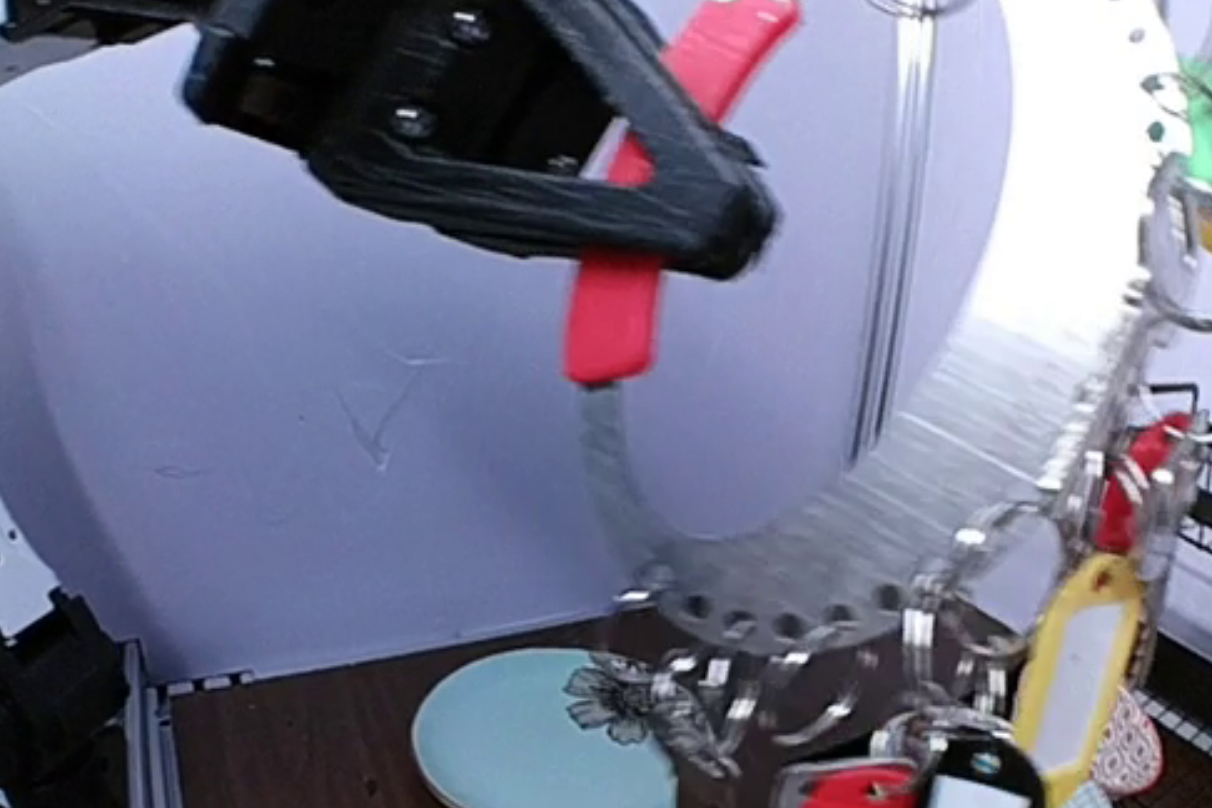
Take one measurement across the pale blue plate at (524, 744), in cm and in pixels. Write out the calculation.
Actual size ≈ 15.8 cm
Opposite edges: (415, 746), (657, 746)
Size in pixels = 657 − 415 = 242 px
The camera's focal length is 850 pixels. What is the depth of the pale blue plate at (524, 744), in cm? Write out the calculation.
Distance from the camera = focal length × actual size / size in pixels = 850 × 15.8 / 242 = 55.5 cm
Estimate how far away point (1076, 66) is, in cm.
9.7
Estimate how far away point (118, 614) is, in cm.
59.1
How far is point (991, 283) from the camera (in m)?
0.107
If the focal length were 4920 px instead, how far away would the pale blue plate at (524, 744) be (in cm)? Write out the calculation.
Distance from the camera = focal length × actual size / size in pixels = 4920 × 15.8 / 242 = 321.2 cm
